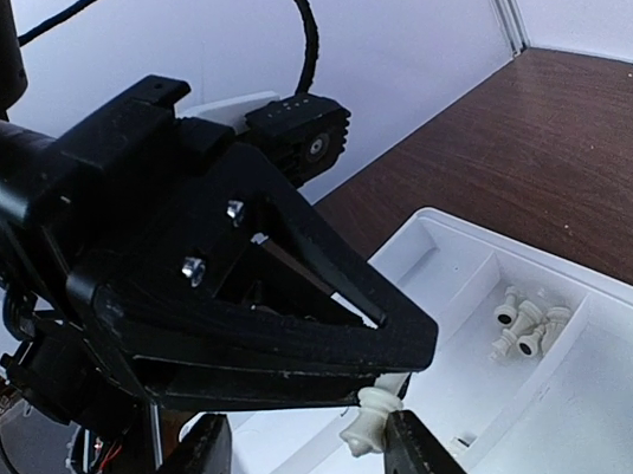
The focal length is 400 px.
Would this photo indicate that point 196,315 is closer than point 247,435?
Yes

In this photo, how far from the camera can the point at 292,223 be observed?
0.107m

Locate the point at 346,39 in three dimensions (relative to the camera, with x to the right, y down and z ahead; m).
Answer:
(0.041, -0.259, 0.485)

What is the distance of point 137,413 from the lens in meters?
0.366

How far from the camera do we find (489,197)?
36.3cm

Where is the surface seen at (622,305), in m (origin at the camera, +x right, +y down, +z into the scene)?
(0.180, 0.042, 0.187)

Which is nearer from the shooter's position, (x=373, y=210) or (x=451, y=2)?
(x=373, y=210)

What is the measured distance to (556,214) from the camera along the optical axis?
305mm

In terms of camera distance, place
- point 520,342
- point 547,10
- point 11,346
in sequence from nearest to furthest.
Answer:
1. point 520,342
2. point 11,346
3. point 547,10

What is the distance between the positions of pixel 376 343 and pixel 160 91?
0.292 feet

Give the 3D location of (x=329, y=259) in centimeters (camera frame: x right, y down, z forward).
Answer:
(0.3, 0.6, 10.5)

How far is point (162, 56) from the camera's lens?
41.1 centimetres

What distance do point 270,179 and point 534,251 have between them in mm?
211

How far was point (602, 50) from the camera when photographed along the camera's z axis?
0.428 meters

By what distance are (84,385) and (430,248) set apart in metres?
0.341

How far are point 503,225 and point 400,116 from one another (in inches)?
11.02

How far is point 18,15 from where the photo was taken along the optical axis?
319 millimetres

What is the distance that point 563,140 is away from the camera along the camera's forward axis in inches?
14.06

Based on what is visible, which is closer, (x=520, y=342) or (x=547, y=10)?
(x=520, y=342)

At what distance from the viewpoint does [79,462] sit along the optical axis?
1.185ft

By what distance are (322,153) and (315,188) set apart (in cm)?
35.2

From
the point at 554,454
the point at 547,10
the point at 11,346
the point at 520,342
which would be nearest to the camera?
the point at 554,454

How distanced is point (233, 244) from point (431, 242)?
274 millimetres
